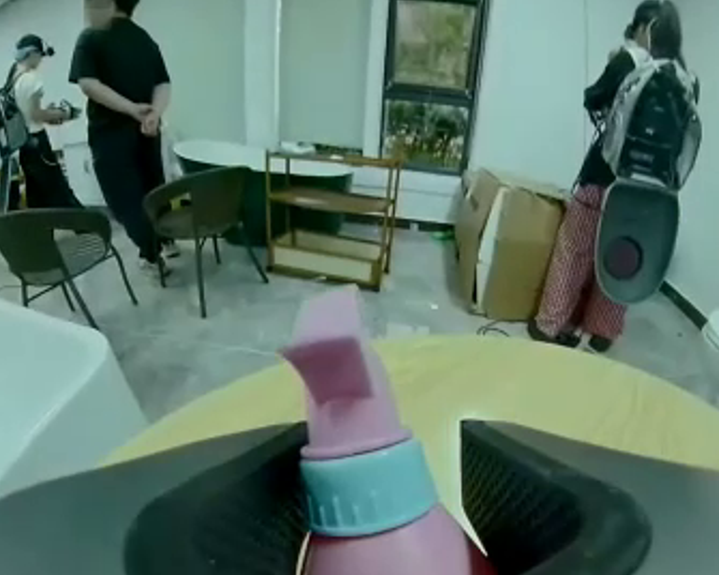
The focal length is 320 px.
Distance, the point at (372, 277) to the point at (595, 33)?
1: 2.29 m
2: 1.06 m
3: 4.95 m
1
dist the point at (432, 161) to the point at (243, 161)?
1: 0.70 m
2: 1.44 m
2
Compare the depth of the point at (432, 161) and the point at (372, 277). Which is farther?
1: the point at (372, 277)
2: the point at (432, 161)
2
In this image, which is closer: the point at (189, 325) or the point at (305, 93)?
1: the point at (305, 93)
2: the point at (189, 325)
2
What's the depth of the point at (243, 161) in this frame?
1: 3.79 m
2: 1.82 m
2
